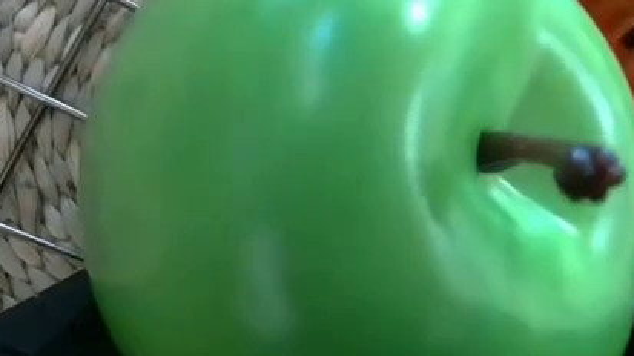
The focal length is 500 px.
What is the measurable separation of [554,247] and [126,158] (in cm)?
5.4

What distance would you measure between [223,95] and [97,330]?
4.2 cm

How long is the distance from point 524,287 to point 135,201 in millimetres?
48

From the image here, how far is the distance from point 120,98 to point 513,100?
0.050 meters

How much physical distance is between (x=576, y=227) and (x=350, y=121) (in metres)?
0.032

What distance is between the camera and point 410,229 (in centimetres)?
5.5

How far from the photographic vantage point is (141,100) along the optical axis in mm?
62

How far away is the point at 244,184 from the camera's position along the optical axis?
0.182ft

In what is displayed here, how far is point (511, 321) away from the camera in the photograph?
0.188 ft

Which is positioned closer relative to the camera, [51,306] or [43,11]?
[51,306]

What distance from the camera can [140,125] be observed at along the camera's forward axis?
2.41 inches

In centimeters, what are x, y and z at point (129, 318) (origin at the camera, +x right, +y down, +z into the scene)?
(-2.5, 1.9, 6.5)

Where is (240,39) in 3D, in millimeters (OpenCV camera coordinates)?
(-9, -16, 57)

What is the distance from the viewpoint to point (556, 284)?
0.060 meters

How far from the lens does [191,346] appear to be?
61mm

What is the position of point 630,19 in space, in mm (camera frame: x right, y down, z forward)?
(58, -29, 93)

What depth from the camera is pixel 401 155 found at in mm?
55

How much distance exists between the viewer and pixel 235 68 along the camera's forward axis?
0.186 feet

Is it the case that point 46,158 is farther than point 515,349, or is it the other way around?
point 46,158

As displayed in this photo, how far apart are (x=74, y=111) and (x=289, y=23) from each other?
81mm

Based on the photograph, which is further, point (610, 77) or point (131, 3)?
point (131, 3)
